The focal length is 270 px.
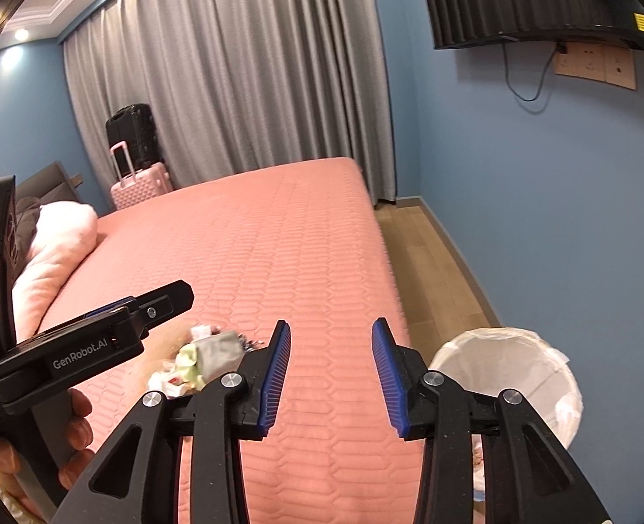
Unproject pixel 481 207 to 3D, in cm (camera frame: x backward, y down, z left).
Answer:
(-97.5, -23.1, -67.2)

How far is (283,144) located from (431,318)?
1445 mm

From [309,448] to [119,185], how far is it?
7.128ft

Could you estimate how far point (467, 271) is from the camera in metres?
1.19

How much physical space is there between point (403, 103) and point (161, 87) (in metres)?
1.77

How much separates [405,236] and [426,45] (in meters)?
1.18

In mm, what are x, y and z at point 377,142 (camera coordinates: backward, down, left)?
(-1719, -833, -386)

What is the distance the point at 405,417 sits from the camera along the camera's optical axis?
69 mm

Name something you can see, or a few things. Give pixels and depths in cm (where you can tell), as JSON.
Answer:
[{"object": "narrow wooden floor strip", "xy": [430, 254], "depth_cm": 142.6}, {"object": "pink pillow", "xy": [58, 249]}, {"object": "pink suitcase", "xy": [141, 184], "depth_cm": 158.4}, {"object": "blue wall", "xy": [548, 197], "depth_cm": 54.4}, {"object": "white liner", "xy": [517, 372], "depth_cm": 36.5}]

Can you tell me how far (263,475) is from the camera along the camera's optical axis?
252 millimetres

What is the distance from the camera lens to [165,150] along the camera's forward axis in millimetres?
1697

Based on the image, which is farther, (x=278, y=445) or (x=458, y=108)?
(x=458, y=108)

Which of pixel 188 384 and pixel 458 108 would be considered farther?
pixel 458 108

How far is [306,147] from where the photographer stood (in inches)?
66.43

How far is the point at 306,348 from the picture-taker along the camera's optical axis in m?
0.42

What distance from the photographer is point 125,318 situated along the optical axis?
8.8 cm

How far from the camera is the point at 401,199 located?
6.312ft

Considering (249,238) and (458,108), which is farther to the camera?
(458,108)
